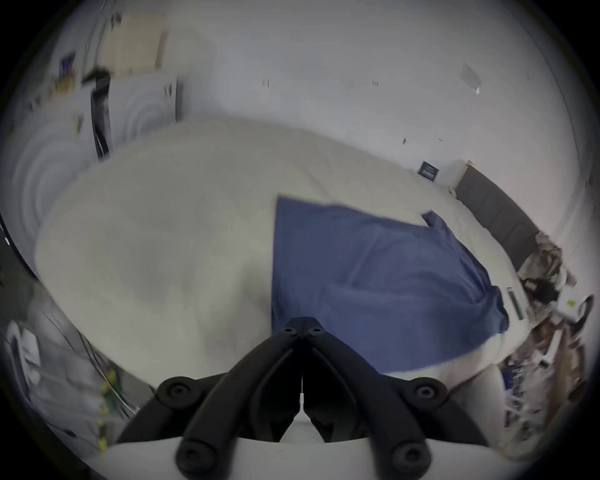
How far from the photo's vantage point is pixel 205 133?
23.62 inches

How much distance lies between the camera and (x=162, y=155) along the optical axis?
16.48 inches

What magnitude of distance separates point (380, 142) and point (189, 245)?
1.245 m

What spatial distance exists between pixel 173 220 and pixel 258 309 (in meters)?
0.224

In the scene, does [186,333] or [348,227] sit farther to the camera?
[348,227]

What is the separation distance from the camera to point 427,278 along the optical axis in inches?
12.47

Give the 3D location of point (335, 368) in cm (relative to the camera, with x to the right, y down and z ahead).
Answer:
(1.4, 5.2, 5.9)

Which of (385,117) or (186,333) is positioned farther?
(385,117)

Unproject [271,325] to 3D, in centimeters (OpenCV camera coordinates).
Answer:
(-3.6, 10.6, 20.5)

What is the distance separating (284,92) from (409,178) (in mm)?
915

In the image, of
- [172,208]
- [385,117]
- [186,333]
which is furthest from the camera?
[385,117]

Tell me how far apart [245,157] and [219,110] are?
87.5 cm

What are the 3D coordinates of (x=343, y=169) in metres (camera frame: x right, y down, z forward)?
(0.158, -0.259, 0.605)

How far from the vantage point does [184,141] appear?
1.679 feet

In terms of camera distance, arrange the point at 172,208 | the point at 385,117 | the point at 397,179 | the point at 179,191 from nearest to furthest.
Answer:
the point at 172,208 → the point at 179,191 → the point at 397,179 → the point at 385,117

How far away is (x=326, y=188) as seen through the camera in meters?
0.459

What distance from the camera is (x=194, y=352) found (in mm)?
157

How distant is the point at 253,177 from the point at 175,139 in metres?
0.457

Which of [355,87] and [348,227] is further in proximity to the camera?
[355,87]

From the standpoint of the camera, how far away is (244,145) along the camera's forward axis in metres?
0.555

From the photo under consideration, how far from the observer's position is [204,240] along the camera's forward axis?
264 mm

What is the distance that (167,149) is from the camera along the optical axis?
1.472ft

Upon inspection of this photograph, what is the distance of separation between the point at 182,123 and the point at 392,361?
1214mm
